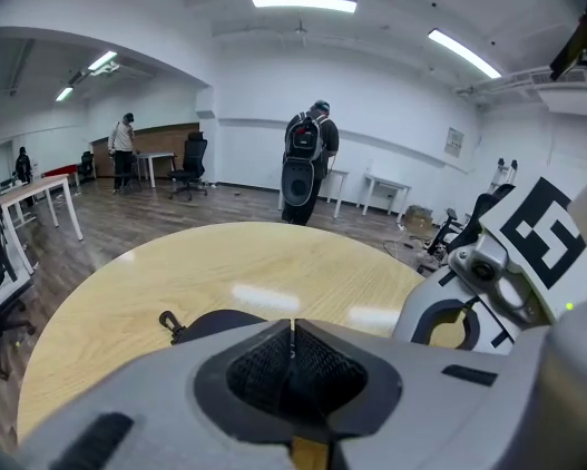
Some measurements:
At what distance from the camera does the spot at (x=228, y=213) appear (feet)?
7.7 feet.
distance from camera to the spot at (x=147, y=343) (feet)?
0.4 feet.
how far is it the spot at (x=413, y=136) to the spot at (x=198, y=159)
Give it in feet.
13.7 feet.
